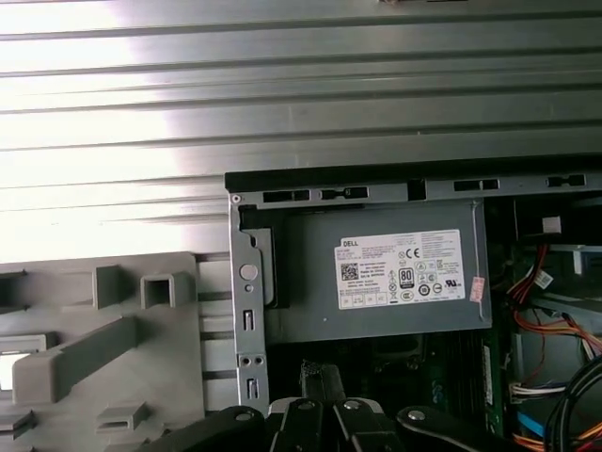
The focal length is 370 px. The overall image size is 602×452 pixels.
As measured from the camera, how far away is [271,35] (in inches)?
15.28

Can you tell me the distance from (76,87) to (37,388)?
0.299 metres

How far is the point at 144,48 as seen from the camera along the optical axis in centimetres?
38.5

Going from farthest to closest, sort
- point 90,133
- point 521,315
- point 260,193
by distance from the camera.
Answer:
point 90,133 → point 521,315 → point 260,193

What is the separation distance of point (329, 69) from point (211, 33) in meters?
0.130

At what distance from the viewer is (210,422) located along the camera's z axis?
0.098m

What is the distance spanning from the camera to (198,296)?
1.242 ft

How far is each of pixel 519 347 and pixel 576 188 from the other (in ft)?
0.716

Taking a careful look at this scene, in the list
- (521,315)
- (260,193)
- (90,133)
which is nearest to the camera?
(260,193)

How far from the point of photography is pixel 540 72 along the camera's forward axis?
392 mm

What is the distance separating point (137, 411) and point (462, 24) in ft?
1.686

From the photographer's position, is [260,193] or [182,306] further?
[182,306]

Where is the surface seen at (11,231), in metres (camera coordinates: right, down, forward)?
(-0.297, 0.001, 0.377)

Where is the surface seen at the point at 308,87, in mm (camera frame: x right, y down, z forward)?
(7, -150, 387)

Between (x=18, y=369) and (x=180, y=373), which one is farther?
(x=180, y=373)

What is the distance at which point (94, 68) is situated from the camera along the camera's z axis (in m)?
0.384

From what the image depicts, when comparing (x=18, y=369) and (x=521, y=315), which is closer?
(x=18, y=369)

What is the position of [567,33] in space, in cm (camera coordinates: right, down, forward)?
(28.5, -21.1, 39.4)

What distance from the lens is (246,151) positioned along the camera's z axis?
15.13 inches

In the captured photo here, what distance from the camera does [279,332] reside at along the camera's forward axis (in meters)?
0.221

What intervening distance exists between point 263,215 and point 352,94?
0.232 meters

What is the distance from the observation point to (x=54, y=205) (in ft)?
1.243

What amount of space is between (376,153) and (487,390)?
25.3 cm
